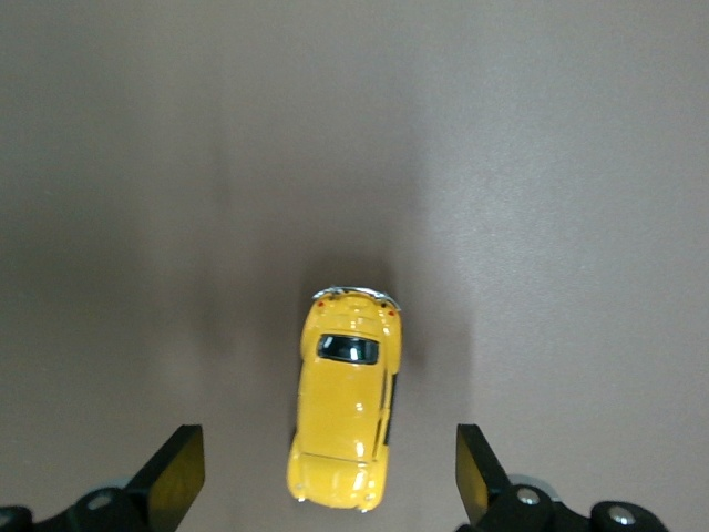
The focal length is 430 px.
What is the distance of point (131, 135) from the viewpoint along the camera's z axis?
8.08 inches

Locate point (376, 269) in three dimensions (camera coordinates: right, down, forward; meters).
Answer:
(0.009, 0.000, 0.203)

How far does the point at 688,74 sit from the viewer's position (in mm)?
179

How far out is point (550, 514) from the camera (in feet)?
0.319

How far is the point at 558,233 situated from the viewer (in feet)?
0.633

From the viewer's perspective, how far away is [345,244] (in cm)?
20.3

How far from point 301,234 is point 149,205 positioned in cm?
7.7

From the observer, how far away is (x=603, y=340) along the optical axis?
197 mm

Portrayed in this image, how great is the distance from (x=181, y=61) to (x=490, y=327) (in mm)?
191

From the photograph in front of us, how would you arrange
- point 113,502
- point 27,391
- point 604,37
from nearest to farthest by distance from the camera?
point 113,502 < point 604,37 < point 27,391

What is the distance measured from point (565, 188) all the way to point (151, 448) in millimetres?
243

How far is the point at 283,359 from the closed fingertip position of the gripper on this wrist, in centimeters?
5.9

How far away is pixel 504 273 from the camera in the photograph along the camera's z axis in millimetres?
197

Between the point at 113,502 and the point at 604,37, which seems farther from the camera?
the point at 604,37

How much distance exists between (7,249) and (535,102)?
0.879 feet

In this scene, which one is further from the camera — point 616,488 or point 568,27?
point 616,488

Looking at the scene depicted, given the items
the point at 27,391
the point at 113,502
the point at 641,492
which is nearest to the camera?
the point at 113,502

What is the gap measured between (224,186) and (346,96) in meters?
0.071

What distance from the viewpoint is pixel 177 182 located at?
8.11 inches

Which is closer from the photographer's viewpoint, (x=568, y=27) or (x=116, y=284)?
(x=568, y=27)

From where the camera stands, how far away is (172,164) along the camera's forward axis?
205 millimetres

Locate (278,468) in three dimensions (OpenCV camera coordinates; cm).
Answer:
(-4.1, 10.2, 22.1)

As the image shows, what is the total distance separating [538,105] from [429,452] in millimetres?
170

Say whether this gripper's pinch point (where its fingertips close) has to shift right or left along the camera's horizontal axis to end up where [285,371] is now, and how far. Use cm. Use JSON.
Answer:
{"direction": "left", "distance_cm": 2.6}

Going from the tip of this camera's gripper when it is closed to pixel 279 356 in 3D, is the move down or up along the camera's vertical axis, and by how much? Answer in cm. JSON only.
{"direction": "up", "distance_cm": 2.0}

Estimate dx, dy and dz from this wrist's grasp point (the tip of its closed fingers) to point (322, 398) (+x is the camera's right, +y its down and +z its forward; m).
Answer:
(-0.004, -0.010, 0.013)

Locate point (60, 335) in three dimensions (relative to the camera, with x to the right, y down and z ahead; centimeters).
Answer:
(-15.6, 3.4, 22.3)
